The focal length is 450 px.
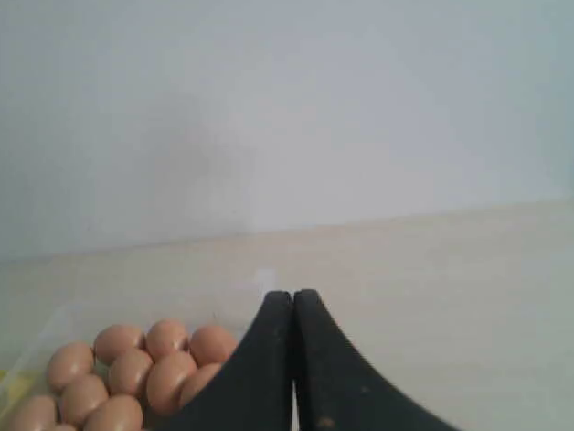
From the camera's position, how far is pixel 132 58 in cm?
56.9

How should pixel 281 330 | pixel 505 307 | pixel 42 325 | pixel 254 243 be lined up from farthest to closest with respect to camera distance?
pixel 254 243, pixel 42 325, pixel 505 307, pixel 281 330

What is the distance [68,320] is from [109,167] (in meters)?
0.230

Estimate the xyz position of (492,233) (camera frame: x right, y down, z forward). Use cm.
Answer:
(28.7, 2.5, 63.7)

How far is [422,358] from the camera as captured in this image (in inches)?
17.28

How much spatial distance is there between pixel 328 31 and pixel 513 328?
39.4 centimetres

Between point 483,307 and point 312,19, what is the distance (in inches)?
15.29

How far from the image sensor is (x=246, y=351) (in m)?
0.087

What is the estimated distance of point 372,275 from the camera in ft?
1.889

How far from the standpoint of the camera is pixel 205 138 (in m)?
0.620

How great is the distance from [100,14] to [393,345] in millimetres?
509

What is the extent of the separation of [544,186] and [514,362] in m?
0.340

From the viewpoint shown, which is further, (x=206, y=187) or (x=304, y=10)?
(x=206, y=187)

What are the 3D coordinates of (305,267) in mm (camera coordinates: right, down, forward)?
(25, 70, 613)

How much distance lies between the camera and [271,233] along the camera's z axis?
2.353 ft

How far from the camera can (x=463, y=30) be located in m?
0.556

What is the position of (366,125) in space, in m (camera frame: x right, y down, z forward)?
(0.109, -0.123, 0.613)

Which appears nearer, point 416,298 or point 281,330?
point 281,330

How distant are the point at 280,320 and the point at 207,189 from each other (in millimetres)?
573

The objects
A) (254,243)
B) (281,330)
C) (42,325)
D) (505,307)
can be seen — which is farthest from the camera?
(254,243)

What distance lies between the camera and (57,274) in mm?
705

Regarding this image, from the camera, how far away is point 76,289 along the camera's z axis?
65.4cm
